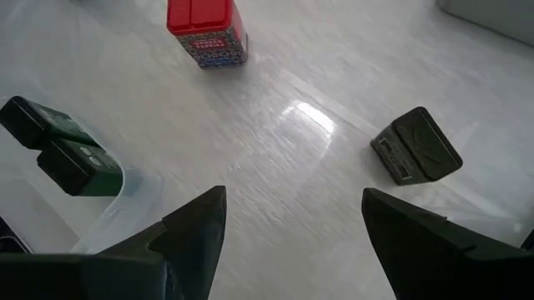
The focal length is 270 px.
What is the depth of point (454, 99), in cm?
29.6
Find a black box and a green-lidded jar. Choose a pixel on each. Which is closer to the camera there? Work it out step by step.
Black box: pixel (418, 154), depth ≈ 21.2 cm
Green-lidded jar: pixel (78, 165), depth ≈ 24.9 cm
Compare the depths: 21.2 < 24.9
Answer: black box
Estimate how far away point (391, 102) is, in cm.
30.5
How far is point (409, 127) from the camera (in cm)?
21.6
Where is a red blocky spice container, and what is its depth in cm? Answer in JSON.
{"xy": [204, 24], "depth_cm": 25.6}
